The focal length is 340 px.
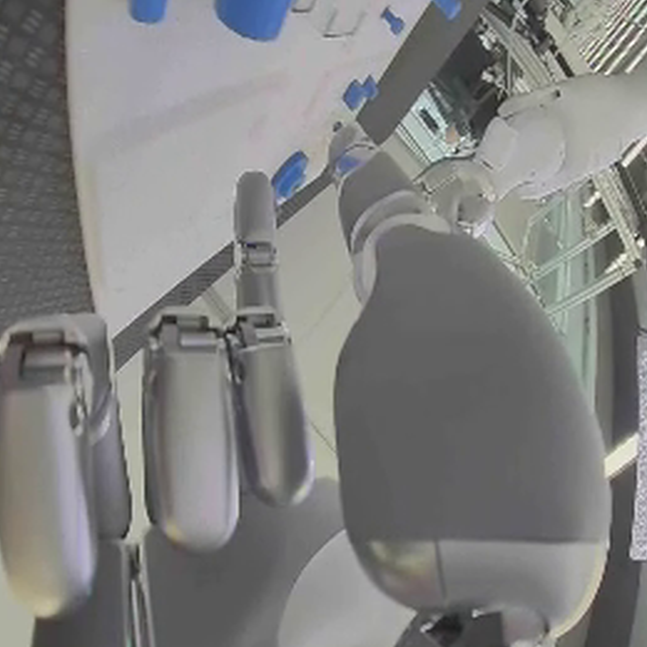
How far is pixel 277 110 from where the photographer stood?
0.255 metres

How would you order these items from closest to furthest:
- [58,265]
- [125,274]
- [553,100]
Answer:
1. [58,265]
2. [125,274]
3. [553,100]

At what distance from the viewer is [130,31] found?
0.106 m

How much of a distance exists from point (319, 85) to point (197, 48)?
0.158 meters

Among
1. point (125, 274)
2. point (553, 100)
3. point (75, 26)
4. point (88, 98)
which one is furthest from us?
point (553, 100)

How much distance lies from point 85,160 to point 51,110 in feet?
0.118

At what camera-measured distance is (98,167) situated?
151mm

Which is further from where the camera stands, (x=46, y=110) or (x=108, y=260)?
(x=108, y=260)

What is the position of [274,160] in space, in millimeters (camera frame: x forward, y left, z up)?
(336, 52, 139)

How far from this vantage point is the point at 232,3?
0.111 metres

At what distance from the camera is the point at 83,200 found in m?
0.158

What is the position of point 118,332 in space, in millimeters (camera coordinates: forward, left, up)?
(327, 225, -11)

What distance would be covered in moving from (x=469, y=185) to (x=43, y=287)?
473 mm

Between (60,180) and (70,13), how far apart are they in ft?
0.260

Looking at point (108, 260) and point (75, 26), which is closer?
point (75, 26)

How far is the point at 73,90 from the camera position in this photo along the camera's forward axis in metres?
0.106

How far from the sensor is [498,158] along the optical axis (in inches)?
15.07

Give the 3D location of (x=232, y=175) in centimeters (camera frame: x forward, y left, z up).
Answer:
(28.3, 8.2, 10.7)

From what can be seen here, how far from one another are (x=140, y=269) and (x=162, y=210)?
6.3cm

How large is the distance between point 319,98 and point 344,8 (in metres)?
0.124

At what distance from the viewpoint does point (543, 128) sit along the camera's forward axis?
348 mm

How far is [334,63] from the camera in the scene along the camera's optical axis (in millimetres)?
260
